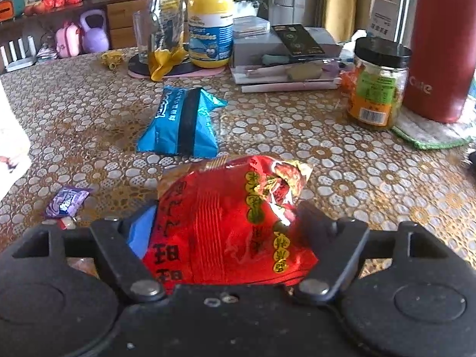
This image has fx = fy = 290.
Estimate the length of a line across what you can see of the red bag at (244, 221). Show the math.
True size ≈ 5.8 cm
Edges: (153, 227), (297, 218)
Size in the image = √((297 - 153)² + (227 - 218)²) = 144 px
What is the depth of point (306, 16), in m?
1.392
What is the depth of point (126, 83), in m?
0.365
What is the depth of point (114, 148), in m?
0.249
